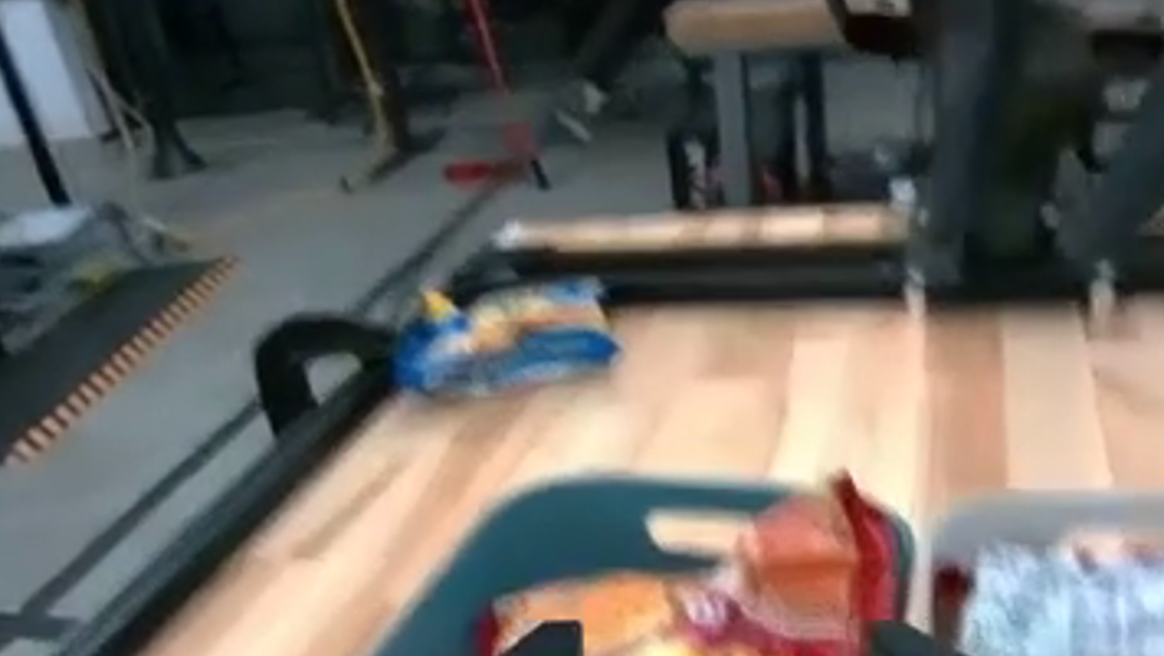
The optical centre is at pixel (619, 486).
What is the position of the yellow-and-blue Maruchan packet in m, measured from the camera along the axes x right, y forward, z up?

(-0.054, 0.621, 0.086)

